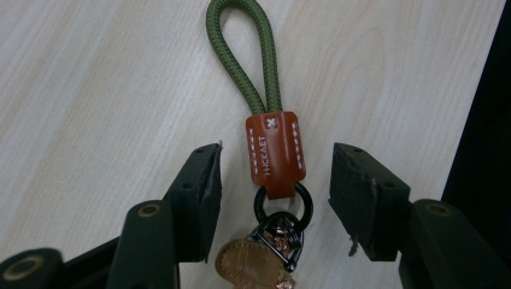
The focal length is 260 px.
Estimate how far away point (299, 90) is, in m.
0.13
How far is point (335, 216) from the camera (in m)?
0.13
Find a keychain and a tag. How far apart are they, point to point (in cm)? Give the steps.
Keychain: at (258, 258), depth ≈ 10.8 cm
Tag: at (277, 164), depth ≈ 11.5 cm
Gap across the image ≈ 3.9 cm
Depth gap = 11.5 - 10.8 = 0.7 cm
Straight-line distance = √(gap across the image² + depth gap²) = √(3.9² + 0.7²) = 4.0 cm
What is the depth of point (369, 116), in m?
0.13
